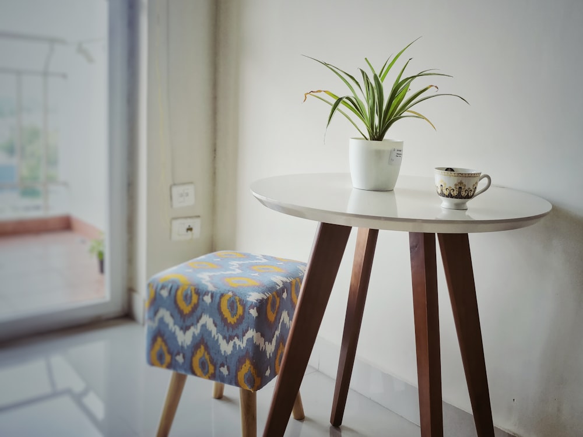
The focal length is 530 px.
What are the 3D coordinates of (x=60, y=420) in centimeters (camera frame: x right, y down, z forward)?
(-62, 54, 141)

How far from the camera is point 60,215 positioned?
2084 millimetres

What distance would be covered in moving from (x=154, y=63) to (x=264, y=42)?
1.38 feet

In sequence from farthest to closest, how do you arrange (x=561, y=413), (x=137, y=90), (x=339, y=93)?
(x=137, y=90) > (x=339, y=93) > (x=561, y=413)

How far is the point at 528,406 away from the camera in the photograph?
1.27 m

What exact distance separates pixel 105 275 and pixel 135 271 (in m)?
0.12

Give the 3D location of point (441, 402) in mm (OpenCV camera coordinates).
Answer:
(308, 379, 1086)

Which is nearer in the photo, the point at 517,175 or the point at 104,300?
the point at 517,175

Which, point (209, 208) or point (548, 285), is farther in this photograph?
point (209, 208)

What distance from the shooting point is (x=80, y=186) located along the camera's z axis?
2.10 m

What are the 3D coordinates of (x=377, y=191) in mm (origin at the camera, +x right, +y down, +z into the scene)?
(188, -59, 1155)

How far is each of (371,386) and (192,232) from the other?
0.97 metres

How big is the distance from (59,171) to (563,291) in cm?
175

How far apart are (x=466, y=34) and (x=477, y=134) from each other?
0.25 metres

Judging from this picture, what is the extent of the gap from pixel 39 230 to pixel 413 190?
5.00 ft

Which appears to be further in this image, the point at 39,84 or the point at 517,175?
the point at 39,84

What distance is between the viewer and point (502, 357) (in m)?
1.32

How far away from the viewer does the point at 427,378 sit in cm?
108

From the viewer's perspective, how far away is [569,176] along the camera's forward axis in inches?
45.8

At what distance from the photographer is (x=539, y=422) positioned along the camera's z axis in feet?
4.10

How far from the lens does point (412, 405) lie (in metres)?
1.50

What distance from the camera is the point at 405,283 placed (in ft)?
4.98

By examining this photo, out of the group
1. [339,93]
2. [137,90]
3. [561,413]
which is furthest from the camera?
[137,90]
